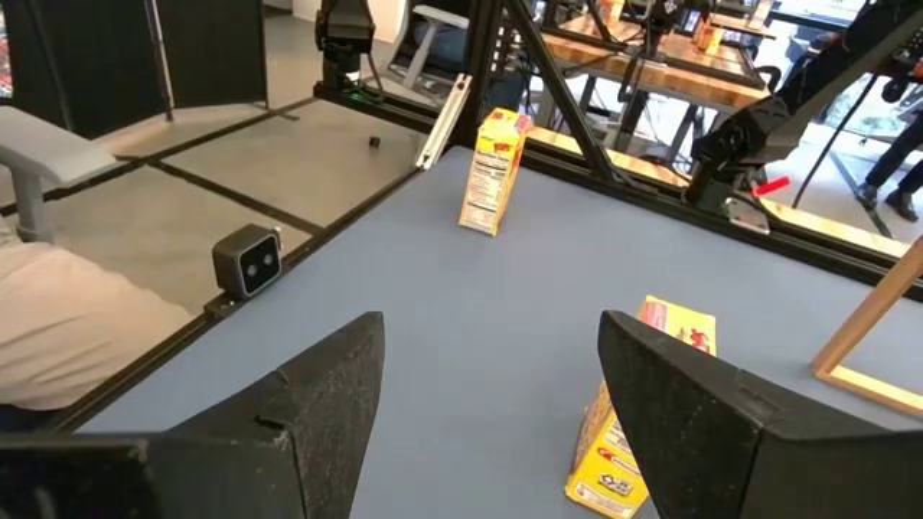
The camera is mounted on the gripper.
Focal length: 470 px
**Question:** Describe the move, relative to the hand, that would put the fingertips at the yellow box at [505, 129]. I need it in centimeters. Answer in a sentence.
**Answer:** The yellow box at [505, 129] is 3.6 centimetres to the right, 0.8 centimetres up and 39.6 centimetres forward.

